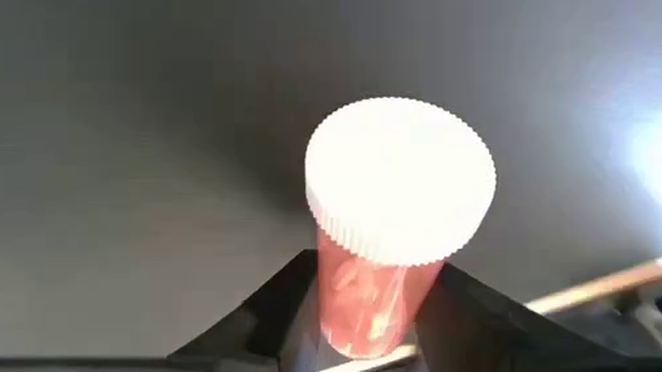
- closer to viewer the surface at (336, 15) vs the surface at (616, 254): surface at (336, 15)
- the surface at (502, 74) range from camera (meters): 0.099
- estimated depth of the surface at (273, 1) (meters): 0.071
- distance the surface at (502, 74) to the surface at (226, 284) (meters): 0.092
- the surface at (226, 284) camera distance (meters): 0.122
